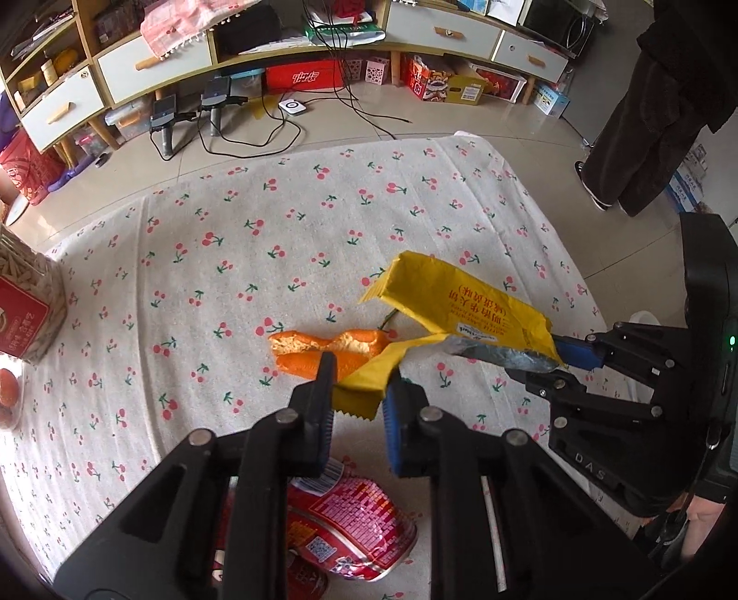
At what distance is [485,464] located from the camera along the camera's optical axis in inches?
2.44

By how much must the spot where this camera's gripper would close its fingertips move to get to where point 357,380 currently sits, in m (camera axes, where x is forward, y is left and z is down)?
(-0.030, 0.000, -0.002)

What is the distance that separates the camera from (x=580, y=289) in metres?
0.220

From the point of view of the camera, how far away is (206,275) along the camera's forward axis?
18.2 cm

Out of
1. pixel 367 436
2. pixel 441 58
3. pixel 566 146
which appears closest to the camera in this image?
pixel 367 436

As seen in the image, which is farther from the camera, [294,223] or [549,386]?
[294,223]

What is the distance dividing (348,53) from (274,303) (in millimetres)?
1029

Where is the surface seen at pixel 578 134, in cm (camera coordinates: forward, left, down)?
(103.5, -122.8, -86.4)

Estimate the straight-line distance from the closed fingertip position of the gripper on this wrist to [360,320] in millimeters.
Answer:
55

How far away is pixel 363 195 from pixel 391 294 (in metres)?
0.132

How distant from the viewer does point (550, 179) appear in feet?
2.557

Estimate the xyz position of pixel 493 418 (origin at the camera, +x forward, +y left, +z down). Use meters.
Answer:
(0.163, -0.093, 0.087)

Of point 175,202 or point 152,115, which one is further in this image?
point 152,115

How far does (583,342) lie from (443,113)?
0.982 meters

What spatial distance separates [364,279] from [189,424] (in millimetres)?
153

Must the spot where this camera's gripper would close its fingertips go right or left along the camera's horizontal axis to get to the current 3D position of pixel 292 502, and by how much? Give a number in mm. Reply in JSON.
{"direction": "left", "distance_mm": 30}

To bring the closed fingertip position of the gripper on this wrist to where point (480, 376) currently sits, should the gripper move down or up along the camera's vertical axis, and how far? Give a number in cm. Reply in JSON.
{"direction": "down", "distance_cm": 2.4}

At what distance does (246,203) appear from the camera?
0.209 metres

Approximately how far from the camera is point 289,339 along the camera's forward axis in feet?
0.522

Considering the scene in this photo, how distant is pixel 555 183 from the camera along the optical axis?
0.777m

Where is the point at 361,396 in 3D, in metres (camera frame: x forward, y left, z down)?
(0.099, -0.002, 0.039)

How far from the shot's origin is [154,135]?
667 millimetres

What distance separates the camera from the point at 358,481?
117mm

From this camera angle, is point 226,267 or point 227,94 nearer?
point 226,267

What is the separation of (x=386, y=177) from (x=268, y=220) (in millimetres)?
107

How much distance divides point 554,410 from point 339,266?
0.161 metres

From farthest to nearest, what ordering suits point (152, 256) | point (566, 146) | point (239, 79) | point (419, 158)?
point (566, 146) → point (239, 79) → point (419, 158) → point (152, 256)
